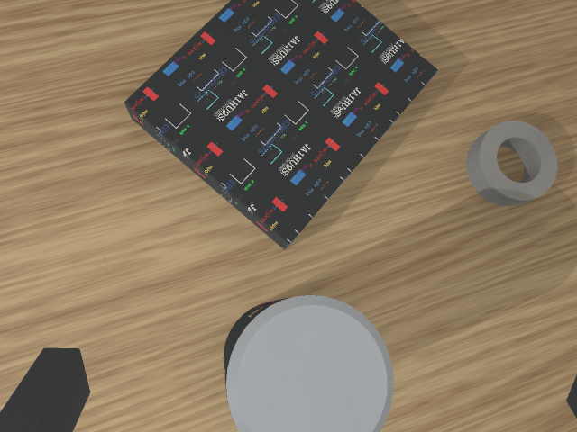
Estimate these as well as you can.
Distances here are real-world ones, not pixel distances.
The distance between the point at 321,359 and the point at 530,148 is 239 mm.
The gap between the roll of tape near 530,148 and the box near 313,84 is 53 mm.
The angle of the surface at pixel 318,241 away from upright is 90 deg.
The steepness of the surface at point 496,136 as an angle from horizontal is 0 deg.
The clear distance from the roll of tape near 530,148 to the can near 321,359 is 144 mm.
